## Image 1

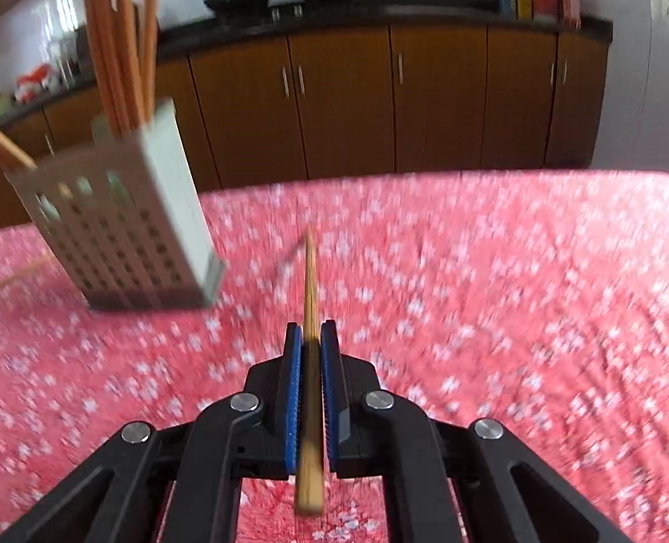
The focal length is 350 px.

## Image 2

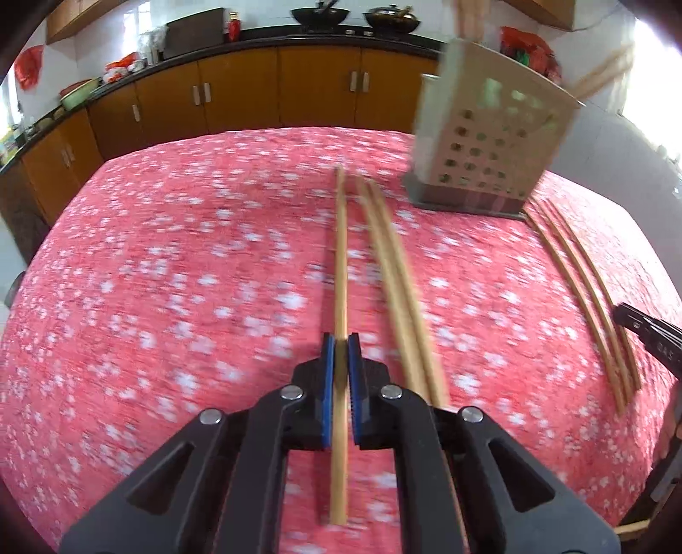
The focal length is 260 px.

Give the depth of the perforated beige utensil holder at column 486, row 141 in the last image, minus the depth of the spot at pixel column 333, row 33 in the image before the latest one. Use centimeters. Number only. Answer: -91.0
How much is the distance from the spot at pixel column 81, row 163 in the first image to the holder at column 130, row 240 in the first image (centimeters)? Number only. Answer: 6.4
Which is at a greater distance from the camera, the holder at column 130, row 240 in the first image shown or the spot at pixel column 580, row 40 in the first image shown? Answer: spot at pixel column 580, row 40 in the first image shown
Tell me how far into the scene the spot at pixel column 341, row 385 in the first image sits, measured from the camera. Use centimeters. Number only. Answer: 8.0
